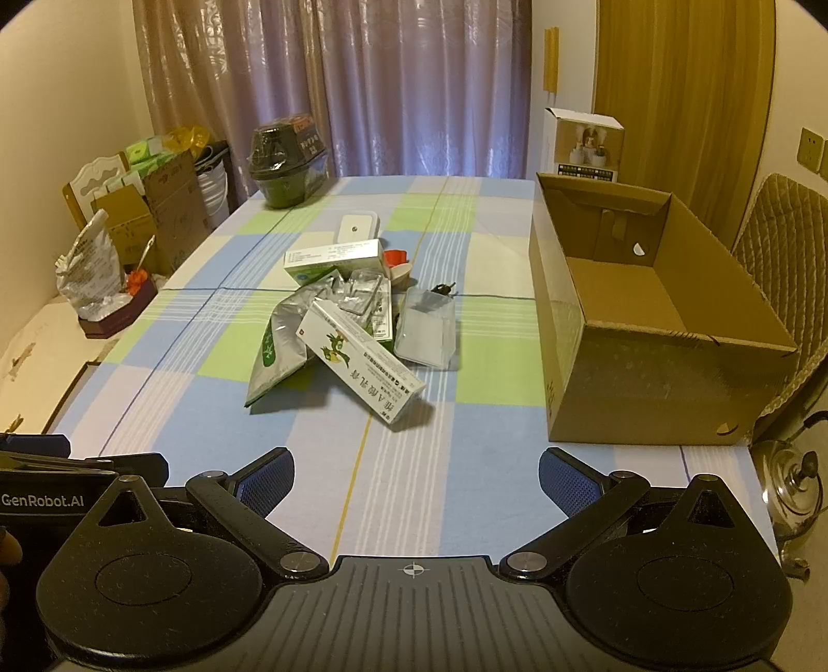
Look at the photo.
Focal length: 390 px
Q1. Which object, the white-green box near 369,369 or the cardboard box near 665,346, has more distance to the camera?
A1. The white-green box.

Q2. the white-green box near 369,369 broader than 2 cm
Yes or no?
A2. Yes.

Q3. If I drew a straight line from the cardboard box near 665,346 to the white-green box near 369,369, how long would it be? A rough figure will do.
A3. Approximately 23 cm.

